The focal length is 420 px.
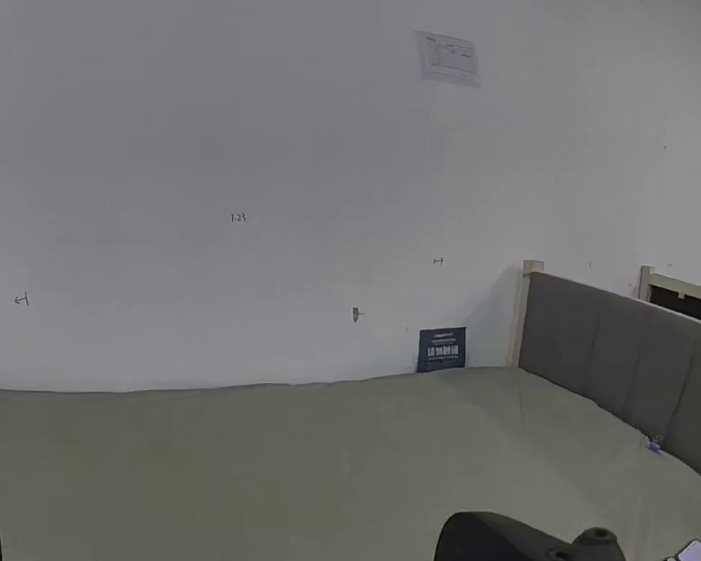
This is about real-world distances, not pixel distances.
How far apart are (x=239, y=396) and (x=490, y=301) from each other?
0.879m

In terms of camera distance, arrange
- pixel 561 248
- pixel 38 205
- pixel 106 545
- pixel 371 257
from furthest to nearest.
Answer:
pixel 561 248, pixel 371 257, pixel 38 205, pixel 106 545

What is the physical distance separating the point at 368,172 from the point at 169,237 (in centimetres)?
58.7

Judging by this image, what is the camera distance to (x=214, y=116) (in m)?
1.018

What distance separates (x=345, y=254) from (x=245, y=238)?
287 mm

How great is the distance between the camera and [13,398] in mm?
823

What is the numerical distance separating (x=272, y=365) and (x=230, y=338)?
14.9 centimetres

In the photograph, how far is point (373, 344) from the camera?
1273 millimetres

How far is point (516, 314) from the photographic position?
140.0 cm

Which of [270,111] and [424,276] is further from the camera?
[424,276]

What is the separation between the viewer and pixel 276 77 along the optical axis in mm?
1057

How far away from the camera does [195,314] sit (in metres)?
1.077

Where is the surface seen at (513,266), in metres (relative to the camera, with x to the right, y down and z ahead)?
(0.572, -0.056, 1.408)

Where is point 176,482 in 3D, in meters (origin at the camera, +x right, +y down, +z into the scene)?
(-0.294, 0.362, 0.631)

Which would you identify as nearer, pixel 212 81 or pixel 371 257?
pixel 212 81

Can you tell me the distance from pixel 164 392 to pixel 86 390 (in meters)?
0.255

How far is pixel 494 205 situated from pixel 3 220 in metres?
1.496

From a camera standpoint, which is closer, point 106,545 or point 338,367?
point 106,545

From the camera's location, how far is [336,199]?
1167mm

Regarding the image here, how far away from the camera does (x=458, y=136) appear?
1269 millimetres

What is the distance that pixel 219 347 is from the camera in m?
1.113

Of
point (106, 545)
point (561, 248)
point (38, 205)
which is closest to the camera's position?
point (106, 545)

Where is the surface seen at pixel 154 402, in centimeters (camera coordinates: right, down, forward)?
(-48.8, 31.2, 94.2)
